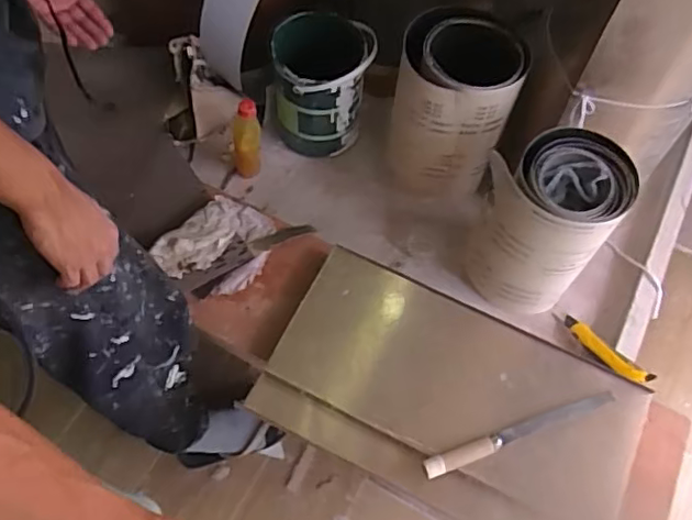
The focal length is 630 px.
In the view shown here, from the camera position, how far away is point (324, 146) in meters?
1.254

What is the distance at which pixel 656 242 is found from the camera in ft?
3.870

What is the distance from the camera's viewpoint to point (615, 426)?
92.5 centimetres

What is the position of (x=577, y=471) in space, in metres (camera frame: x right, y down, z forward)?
(0.335, 0.305, 0.917)

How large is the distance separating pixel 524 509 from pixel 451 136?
605 millimetres

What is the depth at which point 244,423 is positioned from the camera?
1301 mm

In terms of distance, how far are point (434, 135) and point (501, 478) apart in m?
0.569

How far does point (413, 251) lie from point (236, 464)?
1.902 ft

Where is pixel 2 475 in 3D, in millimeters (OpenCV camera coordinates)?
(-195, 122, 363)

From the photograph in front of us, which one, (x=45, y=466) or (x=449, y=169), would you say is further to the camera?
(x=449, y=169)

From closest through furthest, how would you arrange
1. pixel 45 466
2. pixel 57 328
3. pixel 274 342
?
pixel 45 466
pixel 57 328
pixel 274 342

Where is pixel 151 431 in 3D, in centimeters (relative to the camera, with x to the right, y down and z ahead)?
(-34.1, 29.9, 111.3)

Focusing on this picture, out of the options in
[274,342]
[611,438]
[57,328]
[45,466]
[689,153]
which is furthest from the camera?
[689,153]

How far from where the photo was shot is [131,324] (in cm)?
90.0

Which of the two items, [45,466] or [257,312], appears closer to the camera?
[45,466]

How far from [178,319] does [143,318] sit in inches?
2.27

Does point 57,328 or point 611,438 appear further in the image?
point 611,438

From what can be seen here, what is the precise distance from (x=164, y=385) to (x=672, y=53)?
918mm

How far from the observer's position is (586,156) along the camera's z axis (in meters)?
0.940

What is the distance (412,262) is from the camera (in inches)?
46.12

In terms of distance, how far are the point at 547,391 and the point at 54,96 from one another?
40.97 inches

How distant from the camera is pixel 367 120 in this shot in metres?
1.448

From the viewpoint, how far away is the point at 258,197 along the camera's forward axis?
123.1 centimetres
